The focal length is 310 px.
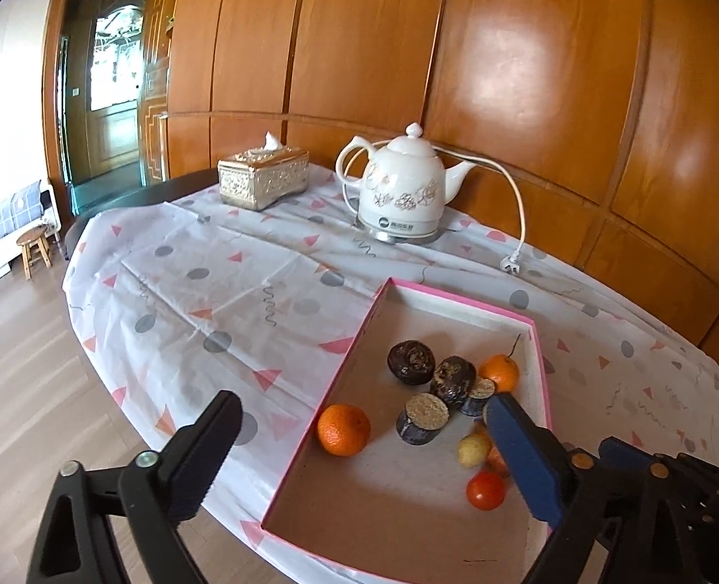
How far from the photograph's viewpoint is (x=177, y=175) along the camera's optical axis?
1108 millimetres

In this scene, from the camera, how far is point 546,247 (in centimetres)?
51.4

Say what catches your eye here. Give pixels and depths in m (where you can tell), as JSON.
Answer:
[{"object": "pink-rimmed cardboard tray", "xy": [360, 350]}, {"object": "white electric kettle", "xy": [402, 193], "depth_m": 0.459}, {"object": "patterned tablecloth", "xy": [203, 274], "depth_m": 0.375}, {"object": "orange", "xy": [343, 428], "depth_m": 0.191}, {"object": "tissue box", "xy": [264, 177], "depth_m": 0.535}, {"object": "red tomato", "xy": [486, 491], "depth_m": 0.168}]

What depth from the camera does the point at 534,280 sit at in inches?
18.48

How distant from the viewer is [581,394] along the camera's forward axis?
279 mm

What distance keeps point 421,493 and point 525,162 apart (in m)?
0.537

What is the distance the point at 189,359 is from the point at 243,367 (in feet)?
0.182

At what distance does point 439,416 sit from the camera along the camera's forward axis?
216 mm

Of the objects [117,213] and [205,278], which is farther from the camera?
[117,213]

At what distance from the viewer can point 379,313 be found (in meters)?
0.348

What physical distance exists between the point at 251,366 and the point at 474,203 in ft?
1.632

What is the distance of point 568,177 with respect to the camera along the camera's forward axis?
43.7 cm

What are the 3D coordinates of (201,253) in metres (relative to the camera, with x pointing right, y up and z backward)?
(-0.232, 0.058, -0.418)

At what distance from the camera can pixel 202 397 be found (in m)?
0.231

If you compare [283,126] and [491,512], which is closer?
[491,512]

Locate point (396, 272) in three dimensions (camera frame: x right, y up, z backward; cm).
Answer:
(5.0, 2.6, -41.6)

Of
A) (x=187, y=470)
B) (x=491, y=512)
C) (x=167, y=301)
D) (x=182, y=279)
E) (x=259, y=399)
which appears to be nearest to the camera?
(x=187, y=470)

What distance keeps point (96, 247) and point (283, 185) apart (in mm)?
377
